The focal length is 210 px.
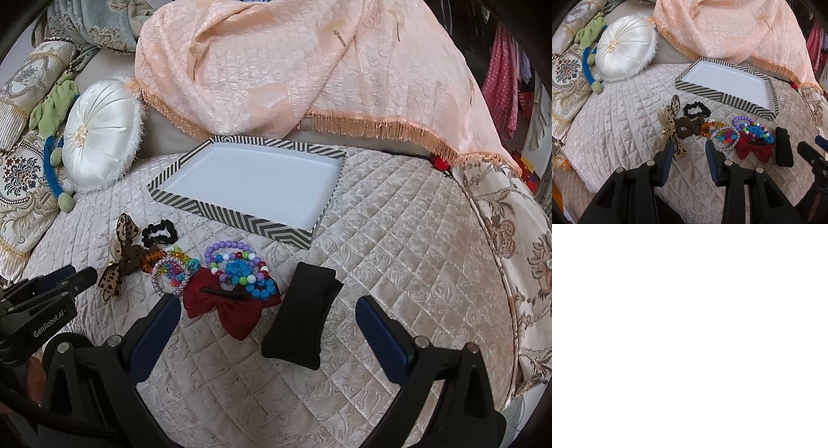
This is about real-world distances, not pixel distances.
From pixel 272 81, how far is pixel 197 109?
184mm

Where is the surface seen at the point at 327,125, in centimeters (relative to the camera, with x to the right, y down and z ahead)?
(13.8, -25.2, 42.3)

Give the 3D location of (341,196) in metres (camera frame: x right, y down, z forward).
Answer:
(0.126, -0.066, 0.336)

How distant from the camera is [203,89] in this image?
433 millimetres

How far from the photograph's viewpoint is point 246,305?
0.210 m

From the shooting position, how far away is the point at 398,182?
35.1 cm

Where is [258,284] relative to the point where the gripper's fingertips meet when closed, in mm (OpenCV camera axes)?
(-10, 17, 98)

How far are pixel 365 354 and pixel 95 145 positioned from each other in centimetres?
73.1

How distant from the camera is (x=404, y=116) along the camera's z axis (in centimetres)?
34.4

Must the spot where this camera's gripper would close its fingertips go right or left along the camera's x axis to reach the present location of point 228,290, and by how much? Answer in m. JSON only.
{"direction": "left", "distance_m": 0.044}

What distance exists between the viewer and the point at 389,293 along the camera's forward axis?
0.705 feet

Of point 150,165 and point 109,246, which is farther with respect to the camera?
point 150,165

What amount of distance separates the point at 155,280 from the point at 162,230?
0.105 m

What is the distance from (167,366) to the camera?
0.586ft

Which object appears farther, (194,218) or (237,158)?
(237,158)

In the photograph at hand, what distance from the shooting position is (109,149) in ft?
1.387

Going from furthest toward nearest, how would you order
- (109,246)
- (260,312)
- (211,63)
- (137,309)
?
(211,63) > (109,246) > (137,309) > (260,312)

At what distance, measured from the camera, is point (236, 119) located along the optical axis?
0.432 metres

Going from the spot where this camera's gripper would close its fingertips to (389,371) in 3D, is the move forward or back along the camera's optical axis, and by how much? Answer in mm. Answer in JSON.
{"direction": "back", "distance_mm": 65}

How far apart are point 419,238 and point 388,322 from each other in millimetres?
257

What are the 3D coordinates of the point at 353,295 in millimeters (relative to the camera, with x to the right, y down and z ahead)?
(99, 68, 221)

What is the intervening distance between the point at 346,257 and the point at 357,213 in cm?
8.8

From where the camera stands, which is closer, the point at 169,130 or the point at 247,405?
the point at 247,405

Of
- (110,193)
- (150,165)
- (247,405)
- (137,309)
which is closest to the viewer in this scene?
(247,405)

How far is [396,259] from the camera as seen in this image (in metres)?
0.245

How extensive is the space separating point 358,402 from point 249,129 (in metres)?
0.520

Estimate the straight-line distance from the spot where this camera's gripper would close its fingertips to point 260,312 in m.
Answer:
0.089
